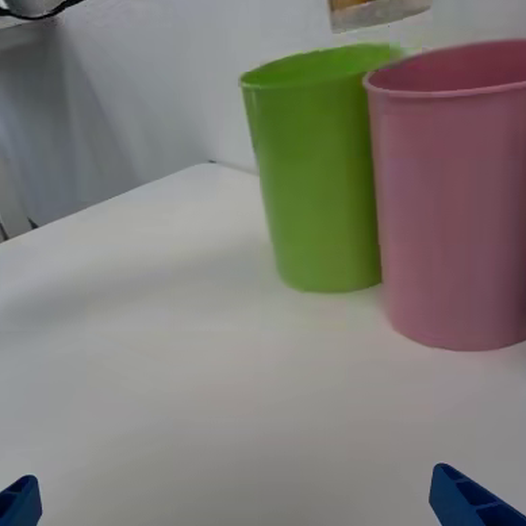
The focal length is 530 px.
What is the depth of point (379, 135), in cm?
40.2
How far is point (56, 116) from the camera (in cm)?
166.0
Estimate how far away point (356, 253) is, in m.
0.55
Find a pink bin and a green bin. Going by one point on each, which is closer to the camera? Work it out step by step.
Pink bin: at (473, 196), depth ≈ 37.1 cm
Green bin: at (317, 169), depth ≈ 48.9 cm
Compare the depths: 37.1 < 48.9
Closer to the camera: pink bin
